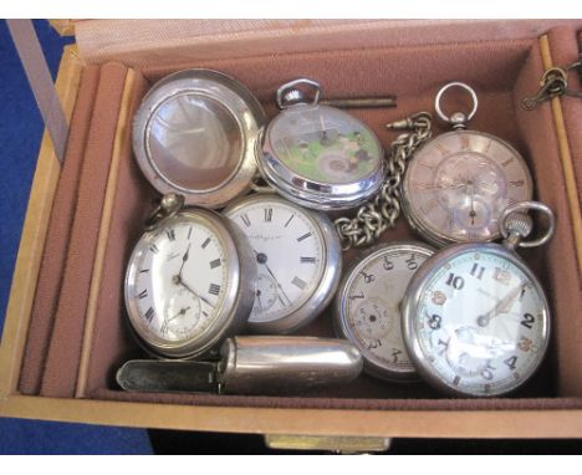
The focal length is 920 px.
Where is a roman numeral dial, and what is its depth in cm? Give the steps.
Location: (177, 282)
Opposite edges: (157, 347), (197, 220)
Size in the image = √((197 - 157)² + (347 - 220)²) = 133 px
Actual size ≈ 4.7 cm
Distance = focal length × actual size / size in the image = 920 × 4.7 / 133 = 32.5 cm
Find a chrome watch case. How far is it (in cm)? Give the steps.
Location: (228, 302)
Opposite edges: (166, 357), (228, 221)
Size in the image = √((228 - 166)² + (357 - 221)²) = 149 px
Actual size ≈ 5.1 cm
Distance = focal length × actual size / size in the image = 920 × 5.1 / 149 = 31.5 cm
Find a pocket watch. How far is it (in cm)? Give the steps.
Location: (479, 313)
Opposite edges: (449, 393), (526, 202)
Size in the image = √((526 - 449)² + (393 - 202)²) = 206 px
Actual size ≈ 7.0 cm
Distance = focal length × actual size / size in the image = 920 × 7.0 / 206 = 31.3 cm
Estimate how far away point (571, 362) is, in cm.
30.4
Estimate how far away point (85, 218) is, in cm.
33.4
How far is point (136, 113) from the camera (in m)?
0.35
